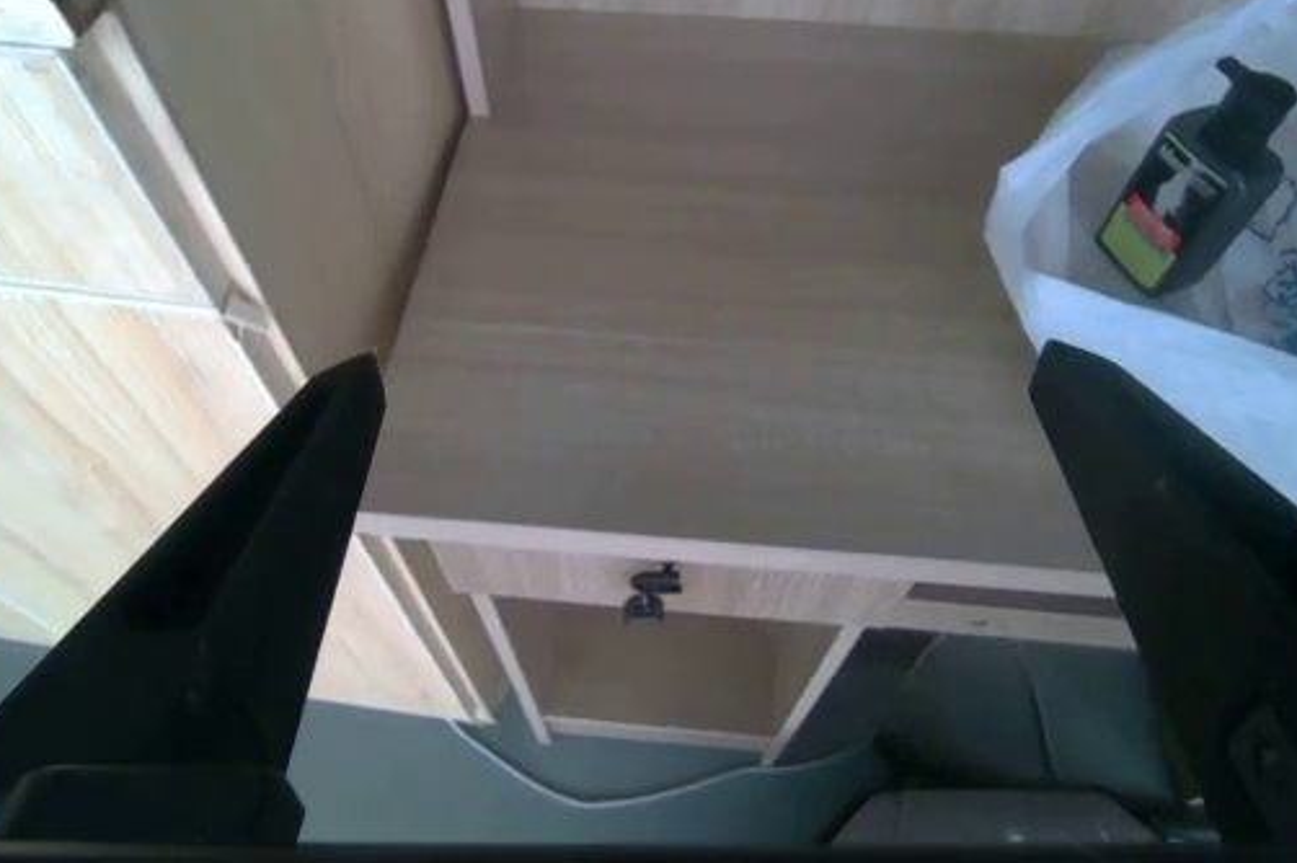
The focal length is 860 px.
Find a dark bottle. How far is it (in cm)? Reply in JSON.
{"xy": [1197, 192], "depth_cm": 47.7}
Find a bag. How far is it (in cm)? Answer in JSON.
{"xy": [1282, 388], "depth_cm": 38.0}
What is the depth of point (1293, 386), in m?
0.38
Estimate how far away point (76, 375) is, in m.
0.46
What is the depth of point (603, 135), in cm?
62.7
